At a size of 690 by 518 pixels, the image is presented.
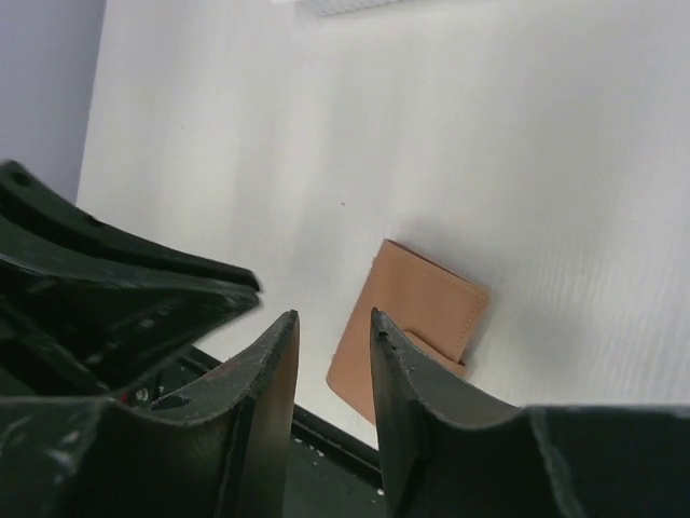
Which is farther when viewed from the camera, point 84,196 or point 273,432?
point 84,196

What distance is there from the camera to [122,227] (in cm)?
53.6

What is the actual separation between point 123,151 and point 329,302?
16.25 inches

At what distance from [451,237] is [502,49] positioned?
111mm

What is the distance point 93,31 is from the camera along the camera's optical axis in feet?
2.257

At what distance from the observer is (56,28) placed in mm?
652

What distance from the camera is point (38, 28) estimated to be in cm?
63.7

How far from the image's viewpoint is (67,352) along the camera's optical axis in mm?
174

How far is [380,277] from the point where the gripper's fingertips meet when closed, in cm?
11.3

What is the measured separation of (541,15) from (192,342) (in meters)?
0.249

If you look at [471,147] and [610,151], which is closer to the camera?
[610,151]

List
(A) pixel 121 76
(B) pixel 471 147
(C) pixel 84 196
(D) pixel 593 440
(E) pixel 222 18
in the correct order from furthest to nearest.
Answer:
(C) pixel 84 196 → (A) pixel 121 76 → (E) pixel 222 18 → (B) pixel 471 147 → (D) pixel 593 440

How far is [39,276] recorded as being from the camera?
0.514 feet

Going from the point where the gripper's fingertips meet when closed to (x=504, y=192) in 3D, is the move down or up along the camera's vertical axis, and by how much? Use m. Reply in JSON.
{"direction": "up", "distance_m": 0.059}

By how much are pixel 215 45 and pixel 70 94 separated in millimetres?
406

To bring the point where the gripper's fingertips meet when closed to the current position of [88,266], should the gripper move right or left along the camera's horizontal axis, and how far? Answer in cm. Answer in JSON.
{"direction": "left", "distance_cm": 10.0}

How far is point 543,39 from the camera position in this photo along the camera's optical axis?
22.4cm

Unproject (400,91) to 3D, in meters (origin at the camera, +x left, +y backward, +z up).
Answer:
(-0.037, -0.281, 0.114)

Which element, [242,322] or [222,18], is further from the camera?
[222,18]

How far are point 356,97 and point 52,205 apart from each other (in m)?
0.206

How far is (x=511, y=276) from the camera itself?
0.226m

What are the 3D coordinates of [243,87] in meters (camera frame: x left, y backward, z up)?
(0.095, -0.394, 0.163)

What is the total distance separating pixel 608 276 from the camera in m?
0.198

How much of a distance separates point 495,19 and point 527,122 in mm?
68

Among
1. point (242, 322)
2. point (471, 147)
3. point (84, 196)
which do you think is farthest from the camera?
point (84, 196)

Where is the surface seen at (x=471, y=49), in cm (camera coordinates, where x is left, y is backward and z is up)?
(-7.6, -25.0, 12.7)

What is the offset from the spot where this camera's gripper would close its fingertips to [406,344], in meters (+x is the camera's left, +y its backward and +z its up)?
(-0.020, 0.039, -0.001)
